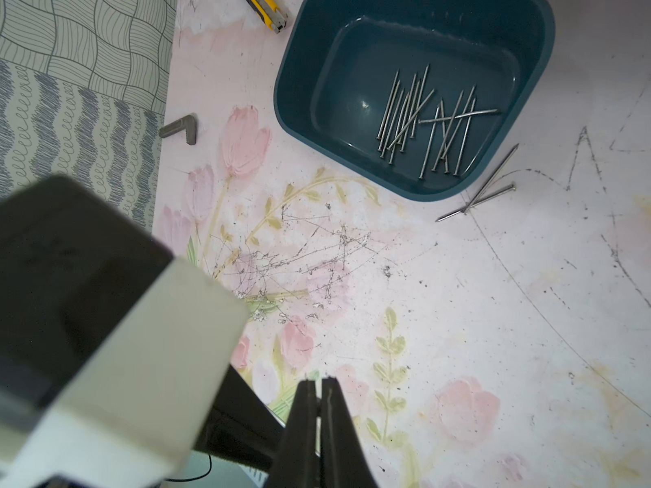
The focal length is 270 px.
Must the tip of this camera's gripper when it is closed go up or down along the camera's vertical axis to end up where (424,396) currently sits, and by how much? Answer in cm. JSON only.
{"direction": "down", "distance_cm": 11.1}

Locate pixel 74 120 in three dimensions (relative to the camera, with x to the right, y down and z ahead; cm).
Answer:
(-45.6, -20.9, 47.3)

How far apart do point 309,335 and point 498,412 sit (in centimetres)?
22.6

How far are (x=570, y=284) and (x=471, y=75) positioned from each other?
20.2 centimetres

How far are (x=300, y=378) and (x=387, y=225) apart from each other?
0.25 metres

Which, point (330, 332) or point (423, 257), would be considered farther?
point (330, 332)

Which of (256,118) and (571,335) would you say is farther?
(256,118)

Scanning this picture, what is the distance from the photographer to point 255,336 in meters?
0.45

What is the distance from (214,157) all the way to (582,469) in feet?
1.91

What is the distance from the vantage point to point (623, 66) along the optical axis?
0.733 ft

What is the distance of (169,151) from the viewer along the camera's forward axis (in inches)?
21.71

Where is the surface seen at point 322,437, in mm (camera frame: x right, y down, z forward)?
(-1, 46, 71)

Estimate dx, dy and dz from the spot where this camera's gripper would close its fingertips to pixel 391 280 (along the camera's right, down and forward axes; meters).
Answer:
(0.081, -0.009, 0.232)

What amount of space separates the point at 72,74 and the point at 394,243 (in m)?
0.60

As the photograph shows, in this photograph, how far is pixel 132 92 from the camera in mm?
535

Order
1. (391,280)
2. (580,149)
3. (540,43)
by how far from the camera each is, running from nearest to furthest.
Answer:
(540,43) < (580,149) < (391,280)

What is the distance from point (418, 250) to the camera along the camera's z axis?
1.019 feet

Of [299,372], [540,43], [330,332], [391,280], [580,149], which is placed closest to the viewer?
[540,43]

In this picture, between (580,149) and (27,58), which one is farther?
(27,58)

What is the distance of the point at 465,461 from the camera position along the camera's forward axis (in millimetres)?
298

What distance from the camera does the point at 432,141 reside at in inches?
11.55

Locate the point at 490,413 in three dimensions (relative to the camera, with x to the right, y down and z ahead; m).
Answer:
(0.165, 0.158, 0.283)

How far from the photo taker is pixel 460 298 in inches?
11.50

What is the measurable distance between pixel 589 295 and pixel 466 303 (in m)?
0.09

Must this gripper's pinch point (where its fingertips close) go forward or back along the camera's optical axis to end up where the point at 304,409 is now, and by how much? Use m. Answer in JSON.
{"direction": "back", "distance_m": 0.018}

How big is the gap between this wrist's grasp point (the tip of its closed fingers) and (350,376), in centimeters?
29.1

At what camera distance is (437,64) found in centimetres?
28.8
